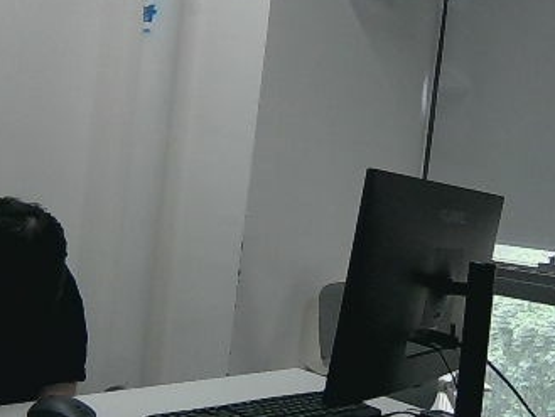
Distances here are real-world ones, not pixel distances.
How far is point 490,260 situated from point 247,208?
117.9 cm

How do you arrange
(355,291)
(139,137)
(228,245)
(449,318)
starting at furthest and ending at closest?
(139,137), (228,245), (449,318), (355,291)

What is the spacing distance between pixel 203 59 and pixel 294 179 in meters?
0.494

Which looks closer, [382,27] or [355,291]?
[355,291]

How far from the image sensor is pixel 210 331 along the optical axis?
2474 mm

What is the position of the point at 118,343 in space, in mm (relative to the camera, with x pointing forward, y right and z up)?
(2619, -527, -450)

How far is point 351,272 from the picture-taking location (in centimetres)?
100.4

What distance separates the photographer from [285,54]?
2531 mm

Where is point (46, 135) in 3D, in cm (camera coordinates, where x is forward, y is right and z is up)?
(257.9, -74.6, 23.4)

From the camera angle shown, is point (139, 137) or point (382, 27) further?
point (382, 27)

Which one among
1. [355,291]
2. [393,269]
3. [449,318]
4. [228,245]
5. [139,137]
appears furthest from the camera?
[139,137]

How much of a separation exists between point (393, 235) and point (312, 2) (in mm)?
1698

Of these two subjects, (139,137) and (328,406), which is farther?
(139,137)

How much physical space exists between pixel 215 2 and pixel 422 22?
907 millimetres

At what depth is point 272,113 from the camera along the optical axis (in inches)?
98.45

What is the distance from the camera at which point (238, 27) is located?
252.4 cm

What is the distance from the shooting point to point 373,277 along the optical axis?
1.042 m

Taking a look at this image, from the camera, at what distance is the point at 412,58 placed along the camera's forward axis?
302.8 cm

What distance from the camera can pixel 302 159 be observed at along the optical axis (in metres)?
2.616

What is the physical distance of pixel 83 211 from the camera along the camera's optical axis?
2.684m

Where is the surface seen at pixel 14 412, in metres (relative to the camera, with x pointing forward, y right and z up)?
(1.277, -0.425, -0.331)

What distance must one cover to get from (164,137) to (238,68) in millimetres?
357

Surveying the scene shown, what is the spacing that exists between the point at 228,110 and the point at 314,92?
316 millimetres
